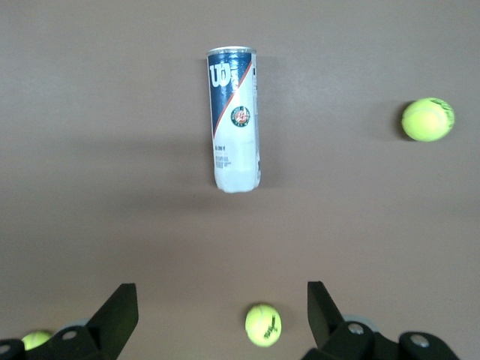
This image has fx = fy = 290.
As far as I can tell, the ball at (429,118) is 0.426m from the camera.
The span of the can from edge to edge is 0.068m.
Measured end to end, the can is approximately 0.208m.
Relative to the camera, the can sits at a depth of 0.401m.
